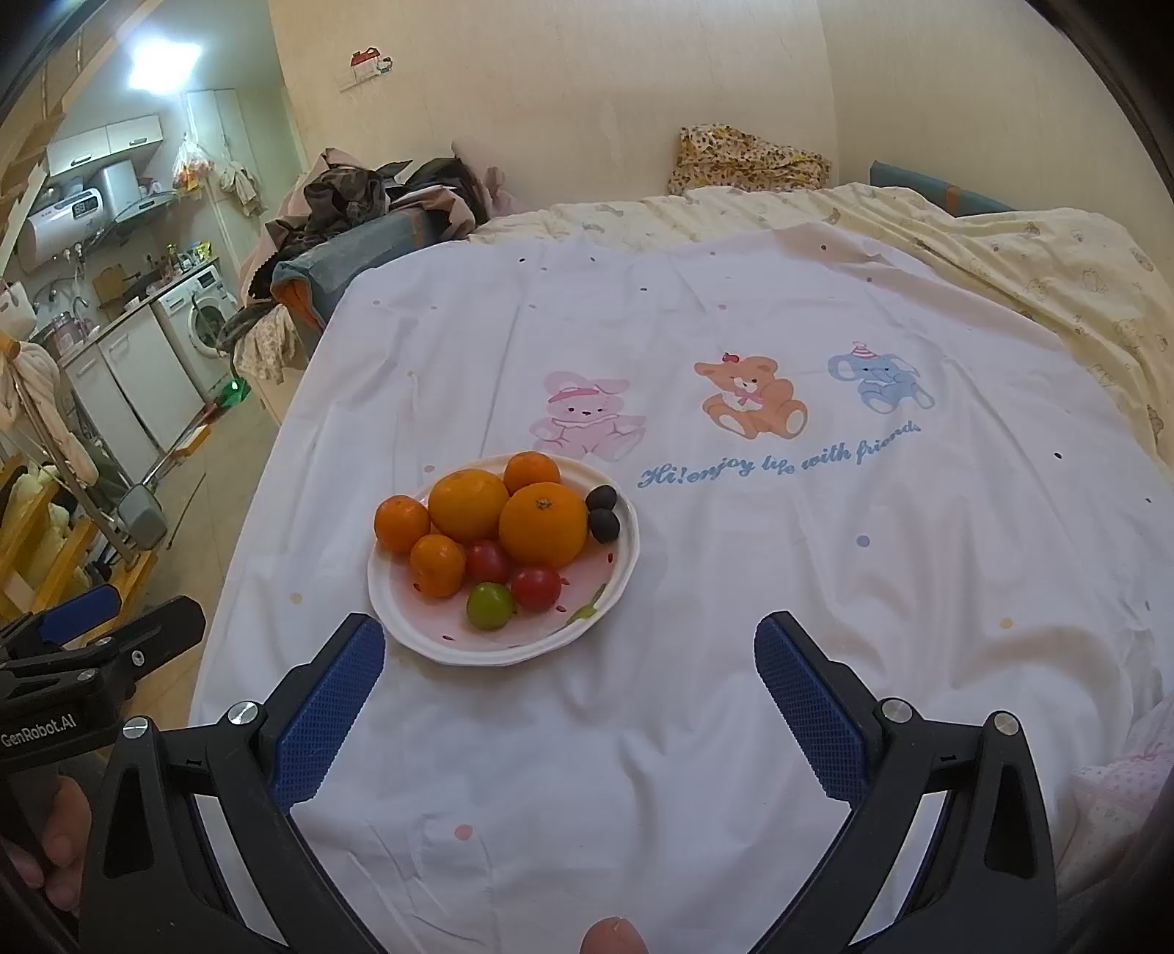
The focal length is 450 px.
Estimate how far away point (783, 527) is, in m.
0.30
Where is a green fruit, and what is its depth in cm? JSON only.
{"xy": [491, 604], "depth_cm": 28.0}
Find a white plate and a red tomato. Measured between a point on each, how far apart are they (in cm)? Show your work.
White plate: at (434, 627), depth ≈ 28.6 cm
Red tomato: at (536, 588), depth ≈ 28.6 cm
Difference across the image ≈ 7.6 cm
Depth difference = 28.6 - 28.6 = 0.0 cm
Distance = √(difference across the image² + depth difference²) = √(7.6² + 0.0²) = 7.6 cm
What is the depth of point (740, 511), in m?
0.32
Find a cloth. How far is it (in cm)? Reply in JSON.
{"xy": [711, 153], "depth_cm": 120.3}
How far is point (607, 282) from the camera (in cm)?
65.5
